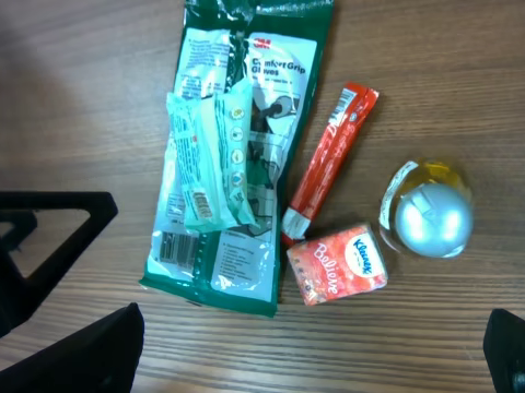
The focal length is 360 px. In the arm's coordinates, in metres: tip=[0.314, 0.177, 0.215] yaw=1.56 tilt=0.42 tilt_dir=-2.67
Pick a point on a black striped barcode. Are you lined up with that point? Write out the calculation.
Black striped barcode: at (179, 245)
Going straight down, the gripper lands at: (364, 224)
Error right in the image ≈ -0.177 m
Error up in the image ≈ -0.028 m
Image right, in the arm's axes = (cos(yaw), sin(yaw)) = (cos(1.56), sin(1.56)) = (0.011, 1.000)
Image up, in the arm's axes = (-sin(yaw), cos(yaw)) = (-1.000, 0.011)
Move = error right · image right + error up · image up = -0.177 · (0.011, 1.000) + (-0.028) · (-1.000, 0.011) = (0.026, -0.177) m
New position = tip + move = (0.314, 0.177) + (0.026, -0.177) = (0.340, 0.000) m
Length of the move = √(0.026² + (-0.177)²) = 0.179 m
Lined up (within 0.02 m)? 0.179 ≥ 0.02, so no
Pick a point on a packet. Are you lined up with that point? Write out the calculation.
Packet: at (357, 98)
Going straight down, the gripper lands at: (364, 224)
Error right in the image ≈ -0.008 m
Error up in the image ≈ 0.105 m
Image right, in the arm's axes = (cos(yaw), sin(yaw)) = (cos(1.56), sin(1.56)) = (0.011, 1.000)
Image up, in the arm's axes = (-sin(yaw), cos(yaw)) = (-1.000, 0.011)
Move = error right · image right + error up · image up = -0.008 · (0.011, 1.000) + 0.105 · (-1.000, 0.011) = (-0.105, -0.007) m
New position = tip + move = (0.314, 0.177) + (-0.105, -0.007) = (0.209, 0.170) m
Length of the move = √((-0.105)² + (-0.007)²) = 0.105 m
Lined up (within 0.02 m)? 0.105 ≥ 0.02, so no
